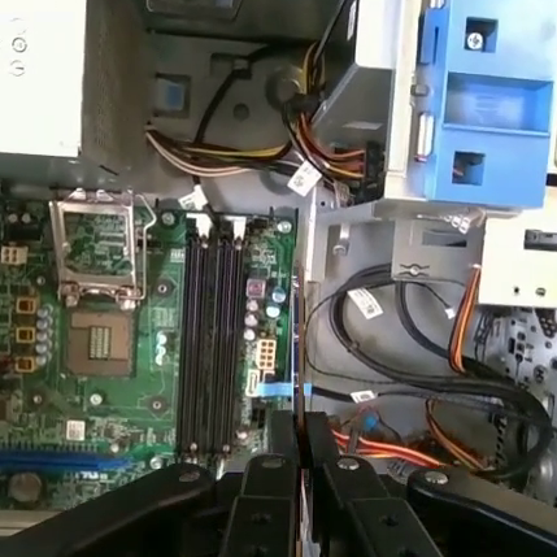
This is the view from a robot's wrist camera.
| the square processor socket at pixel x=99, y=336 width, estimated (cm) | 4.1 |
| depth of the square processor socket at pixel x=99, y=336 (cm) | 32.0 |
